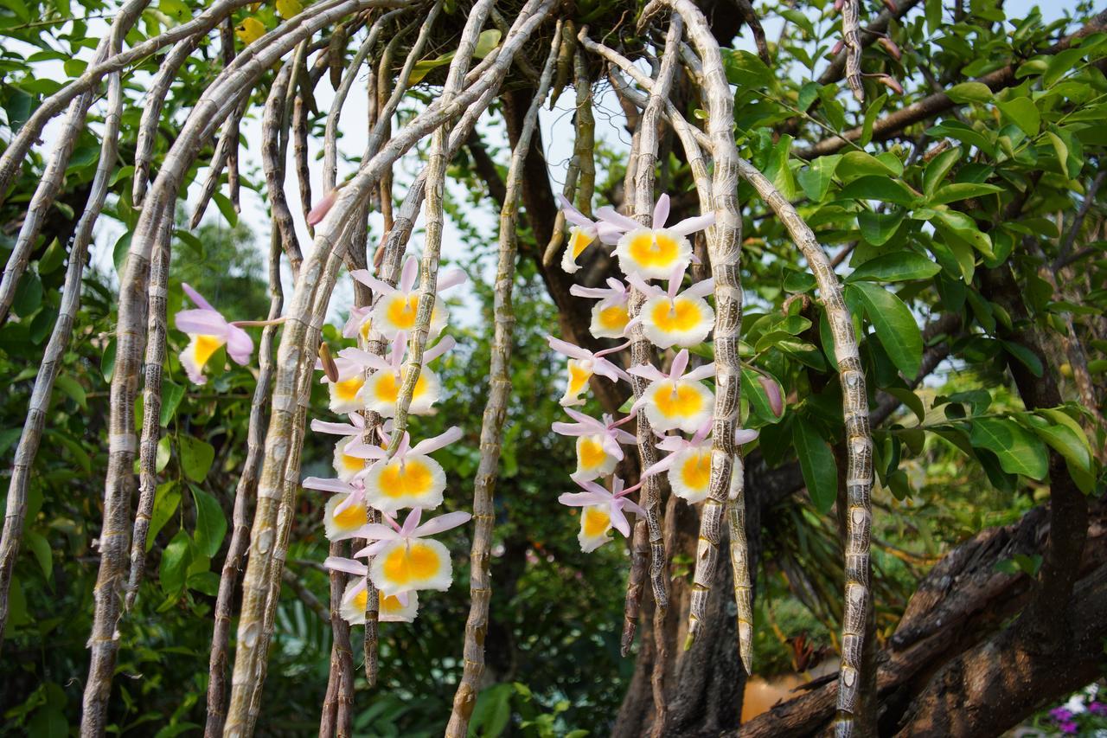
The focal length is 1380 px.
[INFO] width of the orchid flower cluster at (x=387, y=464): 8.3 centimetres
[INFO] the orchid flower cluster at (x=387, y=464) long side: 18.6 centimetres
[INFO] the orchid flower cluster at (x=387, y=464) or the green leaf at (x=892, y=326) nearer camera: the orchid flower cluster
